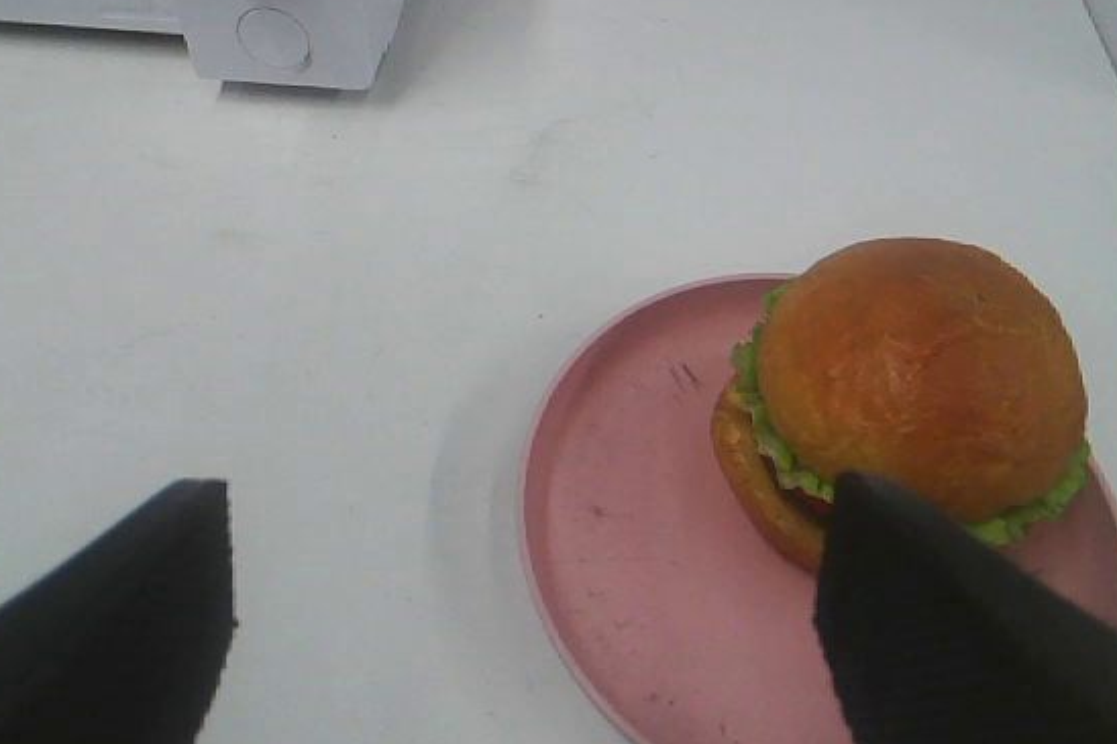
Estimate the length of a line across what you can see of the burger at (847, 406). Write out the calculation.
Real span ≈ 12.4 cm
Opposite edges: (713, 426), (1082, 372)
Span in the image = √((1082 − 713)² + (426 − 372)²) = 373 px
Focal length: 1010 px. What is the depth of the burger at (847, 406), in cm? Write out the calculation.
Distance = focal length × real span / span in the image = 1010 × 12.4 / 373 = 33.6 cm
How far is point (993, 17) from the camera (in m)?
0.612
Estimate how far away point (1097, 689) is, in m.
0.074
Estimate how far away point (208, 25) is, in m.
0.502
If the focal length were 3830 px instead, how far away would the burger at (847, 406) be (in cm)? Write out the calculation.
Distance = focal length × real span / span in the image = 3830 × 12.4 / 373 = 127.3 cm
